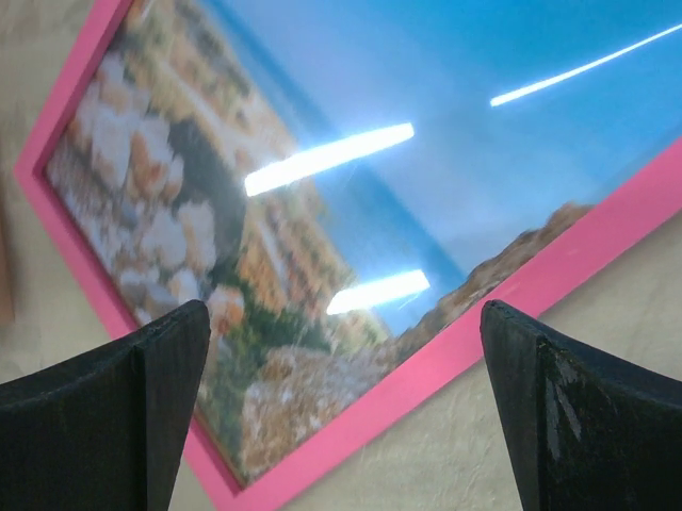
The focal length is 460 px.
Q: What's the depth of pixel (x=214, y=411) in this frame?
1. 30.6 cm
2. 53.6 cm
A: 1. 30.6 cm
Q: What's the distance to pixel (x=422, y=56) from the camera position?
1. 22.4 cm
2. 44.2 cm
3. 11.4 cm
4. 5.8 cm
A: 1. 22.4 cm
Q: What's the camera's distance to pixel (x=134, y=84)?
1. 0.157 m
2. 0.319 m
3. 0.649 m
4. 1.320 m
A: 2. 0.319 m
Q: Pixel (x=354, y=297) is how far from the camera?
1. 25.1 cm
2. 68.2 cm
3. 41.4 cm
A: 1. 25.1 cm
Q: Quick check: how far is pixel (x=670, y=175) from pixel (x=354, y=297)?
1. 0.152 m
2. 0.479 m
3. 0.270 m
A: 1. 0.152 m
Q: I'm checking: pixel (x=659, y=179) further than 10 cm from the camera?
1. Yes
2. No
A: 1. Yes
